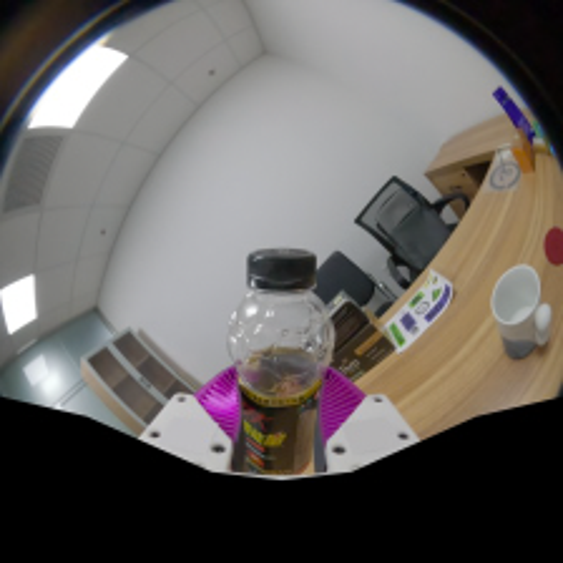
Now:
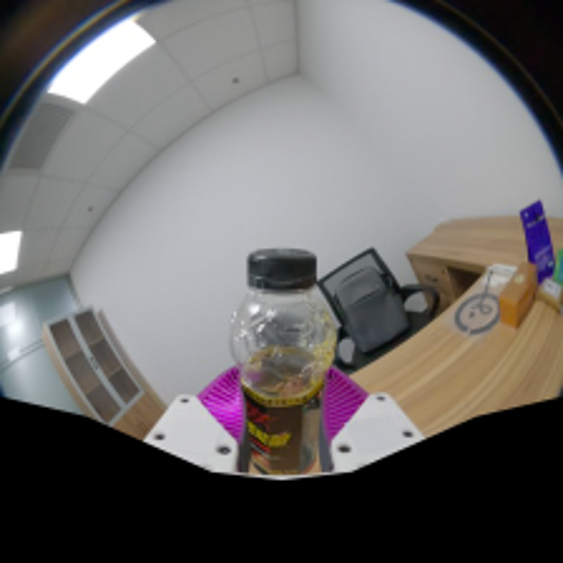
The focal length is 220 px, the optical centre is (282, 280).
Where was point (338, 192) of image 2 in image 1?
[343, 140]
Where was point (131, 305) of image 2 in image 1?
[171, 310]
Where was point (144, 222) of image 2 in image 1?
[163, 225]
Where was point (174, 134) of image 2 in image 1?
[168, 136]
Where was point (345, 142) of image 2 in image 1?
[332, 96]
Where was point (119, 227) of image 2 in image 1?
[138, 239]
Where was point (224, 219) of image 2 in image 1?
[244, 194]
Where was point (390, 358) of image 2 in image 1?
[458, 232]
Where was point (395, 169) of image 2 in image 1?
[386, 109]
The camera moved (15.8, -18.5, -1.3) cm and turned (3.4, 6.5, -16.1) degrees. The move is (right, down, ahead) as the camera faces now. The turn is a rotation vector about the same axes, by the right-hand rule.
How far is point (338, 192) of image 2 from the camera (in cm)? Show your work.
Match in image 1: (343, 140)
Lens distortion: too large to triangulate
Depth by eye: about 153.0 cm
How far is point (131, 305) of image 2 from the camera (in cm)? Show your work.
Match in image 1: (171, 310)
Lens distortion: too large to triangulate
Depth by eye: about 180.6 cm
